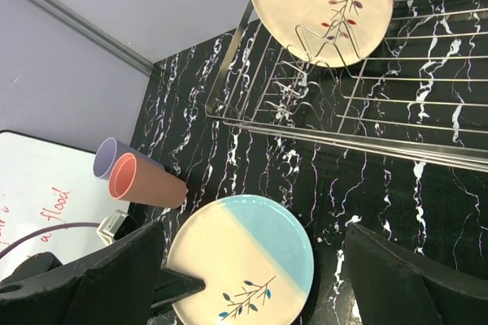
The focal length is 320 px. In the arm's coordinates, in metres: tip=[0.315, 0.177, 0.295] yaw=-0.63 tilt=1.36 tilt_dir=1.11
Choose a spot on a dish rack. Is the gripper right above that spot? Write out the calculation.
Dish rack: at (427, 98)
Where the gripper would land: (411, 288)
Gap right in the image ≈ 0.068 m
Gap up in the image ≈ 0.224 m
Image right, in the arm's axes = (cos(yaw), sin(yaw)) = (cos(-0.63), sin(-0.63)) = (0.808, -0.589)
Image up, in the arm's axes = (-sin(yaw), cos(yaw)) = (0.589, 0.808)
Move = gap right × image right + gap up × image up = 0.068 × (0.808, -0.589) + 0.224 × (0.589, 0.808) = (0.187, 0.141) m
Goal = tip + move = (0.315, 0.177) + (0.187, 0.141) = (0.502, 0.318) m
Distance to move = √(0.187² + 0.141²) = 0.234 m
Lined up (within 0.02 m)? 0.234 ≥ 0.02, so no
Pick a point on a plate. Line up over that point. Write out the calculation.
Plate: at (243, 243)
Where the gripper would land: (411, 288)
Gap right in the image ≈ -0.201 m
Gap up in the image ≈ 0.077 m
Image right, in the arm's axes = (cos(yaw), sin(yaw)) = (cos(-0.63), sin(-0.63)) = (0.808, -0.589)
Image up, in the arm's axes = (-sin(yaw), cos(yaw)) = (0.589, 0.808)
Move = gap right × image right + gap up × image up = -0.201 × (0.808, -0.589) + 0.077 × (0.589, 0.808) = (-0.117, 0.181) m
Goal = tip + move = (0.315, 0.177) + (-0.117, 0.181) = (0.198, 0.358) m
Distance to move = √((-0.117)² + 0.181²) = 0.216 m
Lined up before moving (within 0.02 m)? 0.216 ≥ 0.02, so no
